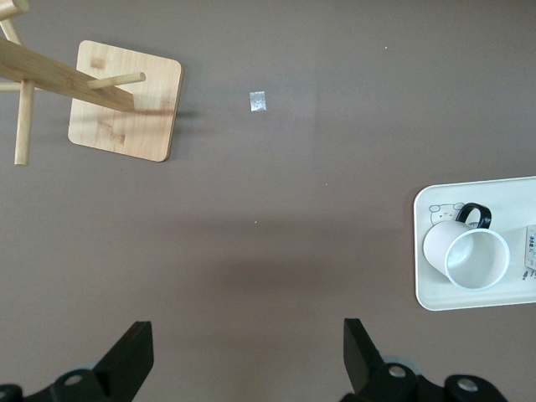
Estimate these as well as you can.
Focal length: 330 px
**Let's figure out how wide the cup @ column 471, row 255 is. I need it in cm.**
About 9.4 centimeters.

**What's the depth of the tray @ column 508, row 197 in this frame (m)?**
0.535 meters, roughly.

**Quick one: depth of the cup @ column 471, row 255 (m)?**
I'd say 0.545 meters.

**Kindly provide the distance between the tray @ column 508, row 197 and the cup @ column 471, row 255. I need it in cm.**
About 11.4 centimeters apart.

